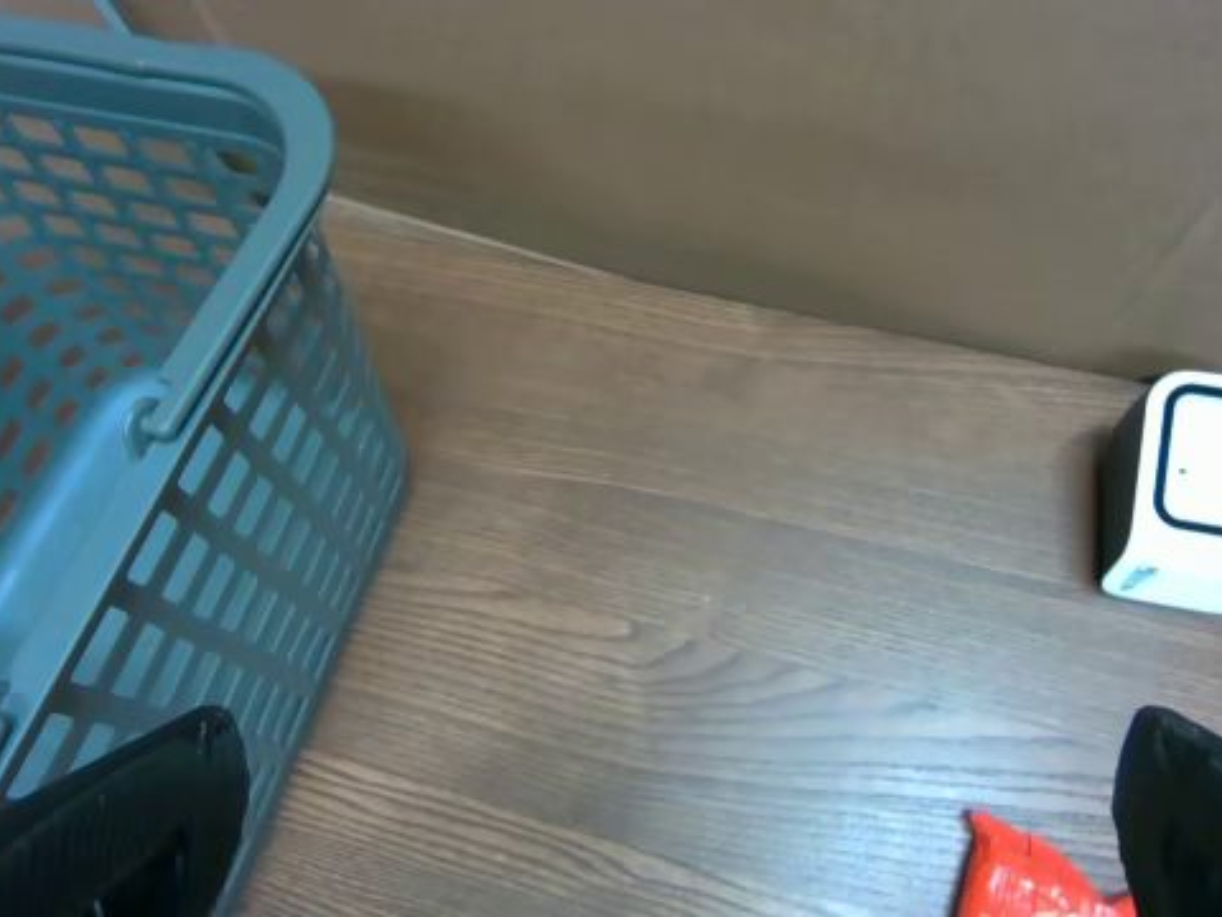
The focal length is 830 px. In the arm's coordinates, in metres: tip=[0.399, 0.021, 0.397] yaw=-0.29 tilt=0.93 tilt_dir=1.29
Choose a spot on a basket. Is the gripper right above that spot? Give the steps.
Basket: at (131, 447)
Spot straight below the gripper: (668, 858)
Offset right in the image ~ -0.184 m
Offset up in the image ~ 0.118 m
Image right, in the arm's axes = (cos(yaw), sin(yaw)) = (cos(-0.29), sin(-0.29)) = (0.958, -0.286)
Image up, in the arm's axes = (-sin(yaw), cos(yaw)) = (0.286, 0.958)
Move = offset right * image right + offset up * image up = -0.184 * (0.958, -0.286) + 0.118 * (0.286, 0.958) = (-0.143, 0.166) m
New position = tip + move = (0.399, 0.021) + (-0.143, 0.166) = (0.256, 0.187) m
Length of the move = sqrt((-0.143)**2 + 0.166**2) = 0.219 m
Lined up (within 0.02 m)? 0.219 >= 0.02, so no
